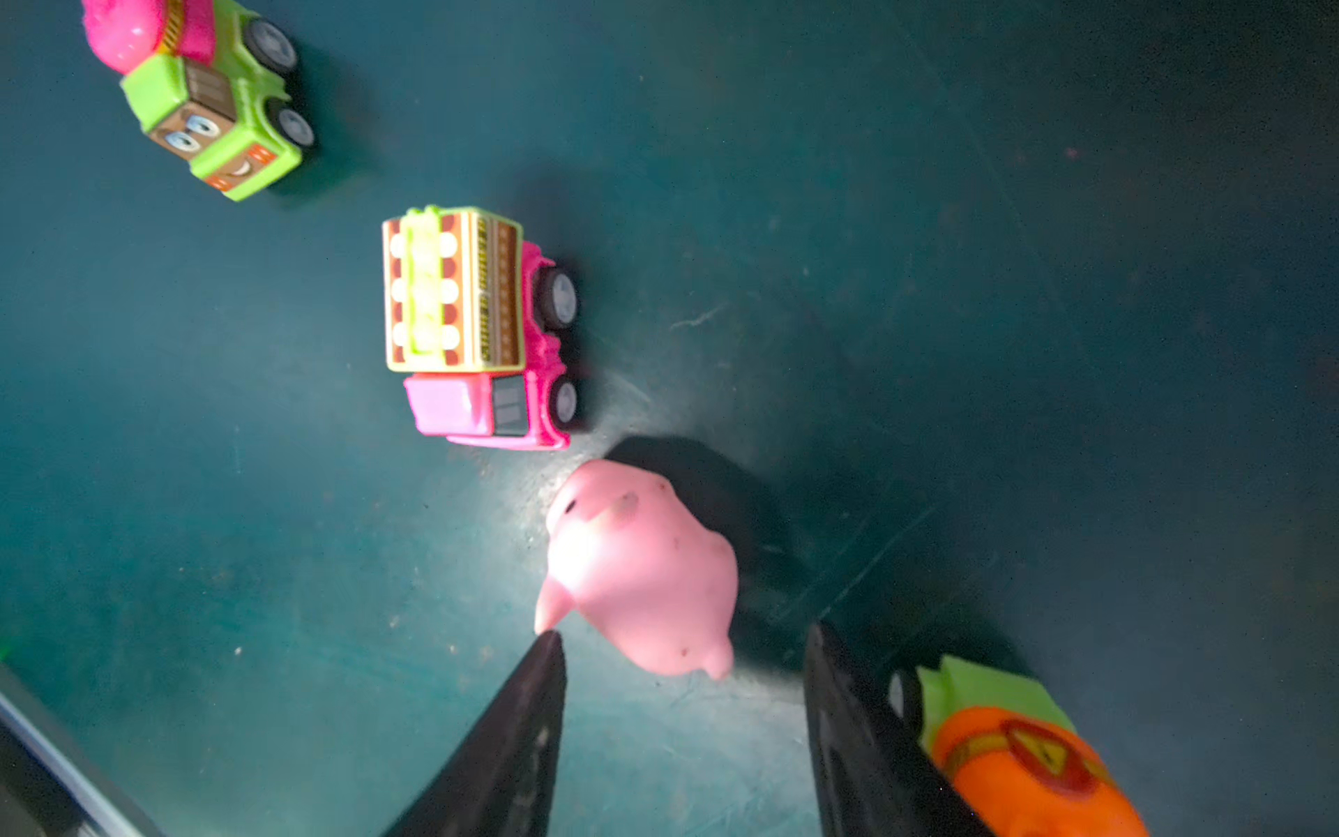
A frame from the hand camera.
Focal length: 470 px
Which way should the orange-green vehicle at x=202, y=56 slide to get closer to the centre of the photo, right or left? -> right
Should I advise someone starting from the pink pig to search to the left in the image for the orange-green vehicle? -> yes
